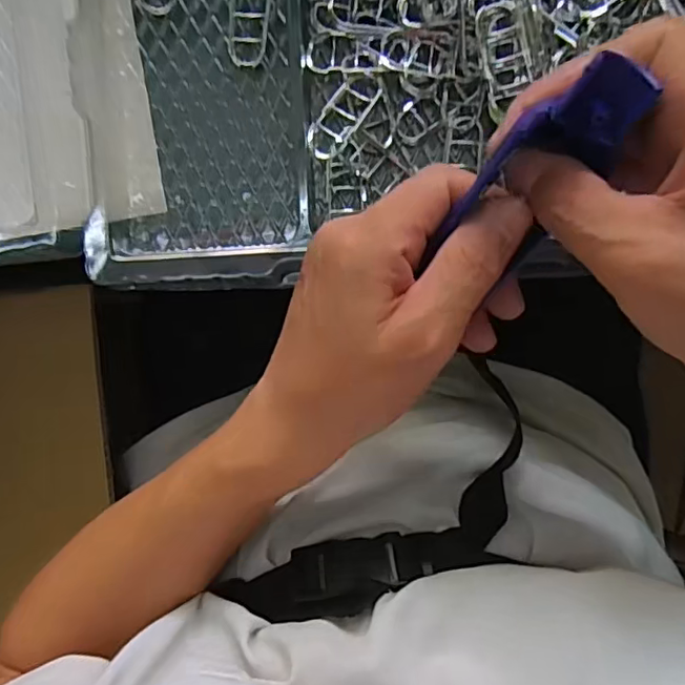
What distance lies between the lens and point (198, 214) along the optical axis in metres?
0.334

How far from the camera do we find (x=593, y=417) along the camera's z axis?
1.491 ft

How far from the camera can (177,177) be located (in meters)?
0.333

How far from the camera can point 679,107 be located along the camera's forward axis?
0.194 m

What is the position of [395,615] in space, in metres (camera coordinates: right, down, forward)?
(0.023, 0.122, 0.269)

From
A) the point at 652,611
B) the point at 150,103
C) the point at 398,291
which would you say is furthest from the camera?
the point at 150,103

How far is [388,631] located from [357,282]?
0.507 ft

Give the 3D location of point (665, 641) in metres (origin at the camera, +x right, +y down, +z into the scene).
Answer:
(0.129, 0.120, 0.248)

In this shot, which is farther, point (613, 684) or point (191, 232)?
point (191, 232)

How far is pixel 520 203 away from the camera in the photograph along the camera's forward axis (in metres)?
0.230

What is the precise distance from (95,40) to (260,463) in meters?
0.245

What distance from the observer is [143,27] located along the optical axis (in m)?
0.326

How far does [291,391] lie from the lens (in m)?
0.245

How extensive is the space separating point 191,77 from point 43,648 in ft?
1.038

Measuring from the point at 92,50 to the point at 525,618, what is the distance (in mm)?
355

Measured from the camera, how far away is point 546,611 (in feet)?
0.869

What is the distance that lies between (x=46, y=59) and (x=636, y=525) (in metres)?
0.436

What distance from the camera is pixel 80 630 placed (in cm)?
30.2

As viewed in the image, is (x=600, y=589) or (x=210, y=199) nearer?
(x=600, y=589)

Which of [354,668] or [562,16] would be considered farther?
[562,16]

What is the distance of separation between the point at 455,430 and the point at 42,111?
0.990 ft

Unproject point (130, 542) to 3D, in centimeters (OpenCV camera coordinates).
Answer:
(-10.6, 9.9, 29.2)

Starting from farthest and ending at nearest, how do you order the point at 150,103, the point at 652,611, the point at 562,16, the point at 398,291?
the point at 150,103
the point at 562,16
the point at 652,611
the point at 398,291
